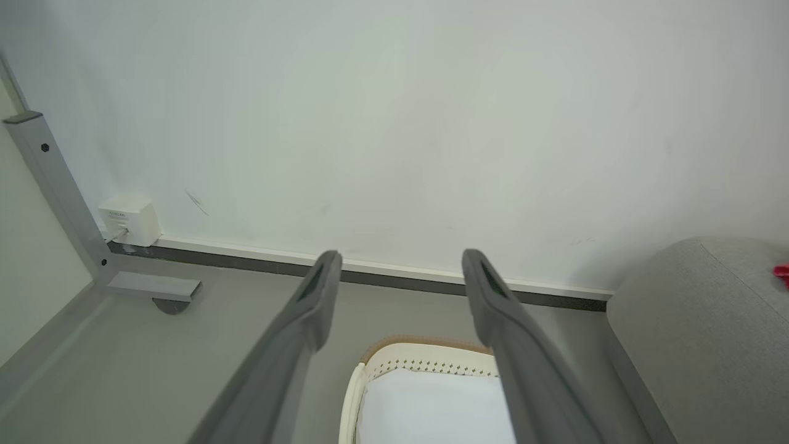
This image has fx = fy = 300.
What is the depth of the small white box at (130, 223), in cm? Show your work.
Physical size: about 11.5 cm
Endpoints: (121, 195), (139, 246)
Size in the image = sqrt((139 - 121)^2 + (246 - 195)^2) = 54 px
Distance = focal length * physical size / size in the image = 300 * 11.5 / 54 = 63.9 cm
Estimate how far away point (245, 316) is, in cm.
63.9
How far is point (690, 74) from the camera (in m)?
0.46
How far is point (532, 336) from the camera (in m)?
0.07
